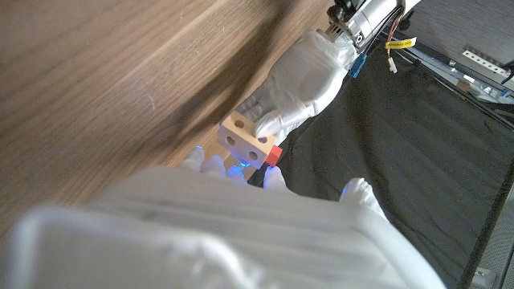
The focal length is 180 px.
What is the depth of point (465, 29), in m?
1.505
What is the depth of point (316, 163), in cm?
78.3
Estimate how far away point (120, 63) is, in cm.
14.5
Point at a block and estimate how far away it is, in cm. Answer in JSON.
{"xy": [250, 149], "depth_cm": 20.1}
